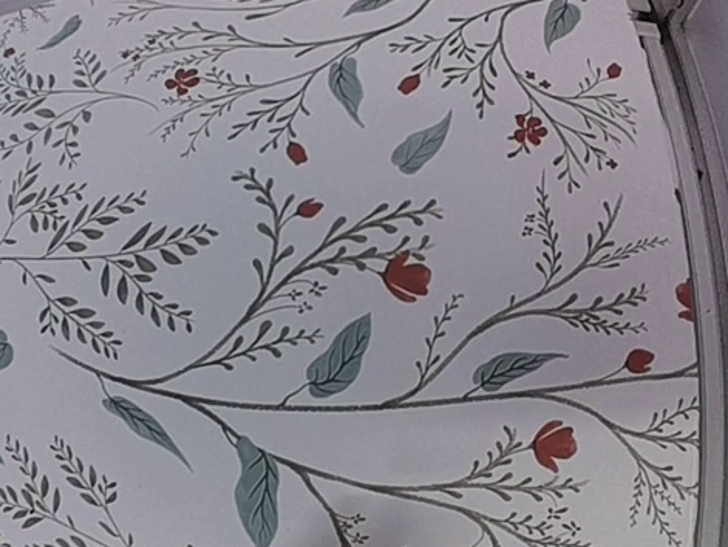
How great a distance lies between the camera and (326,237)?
0.597 feet

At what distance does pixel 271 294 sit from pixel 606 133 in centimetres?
14.1

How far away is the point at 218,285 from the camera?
180 millimetres

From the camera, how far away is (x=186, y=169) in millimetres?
194

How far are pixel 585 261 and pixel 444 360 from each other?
0.200ft

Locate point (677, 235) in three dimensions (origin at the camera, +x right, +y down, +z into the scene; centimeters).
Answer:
(11.7, -1.6, 17.3)

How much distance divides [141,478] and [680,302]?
0.664 feet

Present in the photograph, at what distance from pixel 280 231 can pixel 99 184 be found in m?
0.08

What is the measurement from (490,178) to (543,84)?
50mm

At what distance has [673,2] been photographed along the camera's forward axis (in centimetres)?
24.0

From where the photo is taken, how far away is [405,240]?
180 mm

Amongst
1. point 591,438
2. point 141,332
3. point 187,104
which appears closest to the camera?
point 591,438

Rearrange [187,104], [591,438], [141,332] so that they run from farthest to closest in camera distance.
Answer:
[187,104]
[141,332]
[591,438]

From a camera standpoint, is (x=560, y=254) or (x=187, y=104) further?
(x=187, y=104)

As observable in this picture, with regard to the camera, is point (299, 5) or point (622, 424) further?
point (299, 5)

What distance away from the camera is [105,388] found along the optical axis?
6.80 inches

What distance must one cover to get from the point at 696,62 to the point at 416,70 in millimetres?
183

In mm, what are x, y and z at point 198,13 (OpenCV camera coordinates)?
(-75, -122, 217)

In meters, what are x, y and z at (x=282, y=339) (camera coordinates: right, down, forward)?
(-0.027, 0.022, 0.173)

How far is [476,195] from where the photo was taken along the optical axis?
182 millimetres

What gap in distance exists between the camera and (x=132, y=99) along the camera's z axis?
8.12 inches

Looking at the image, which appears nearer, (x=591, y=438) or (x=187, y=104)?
(x=591, y=438)

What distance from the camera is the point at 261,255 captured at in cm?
18.2
